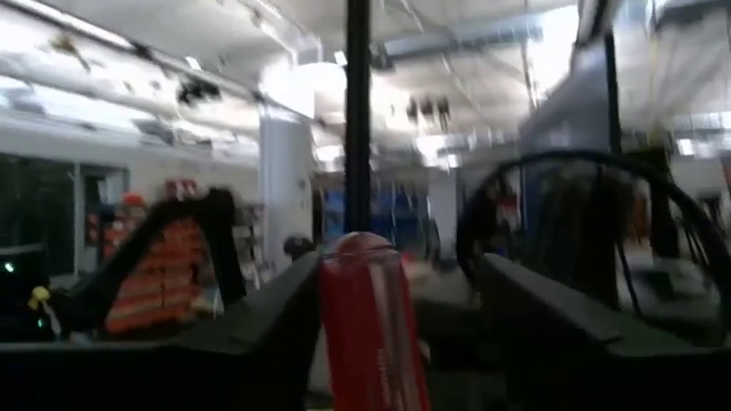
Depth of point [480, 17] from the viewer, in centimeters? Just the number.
319.6
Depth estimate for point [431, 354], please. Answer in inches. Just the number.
8.9
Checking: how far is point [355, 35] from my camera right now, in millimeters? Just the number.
654
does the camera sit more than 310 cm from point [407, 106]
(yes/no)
Yes.
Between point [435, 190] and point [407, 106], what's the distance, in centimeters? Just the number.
104.5
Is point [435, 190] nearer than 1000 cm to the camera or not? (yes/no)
Yes.
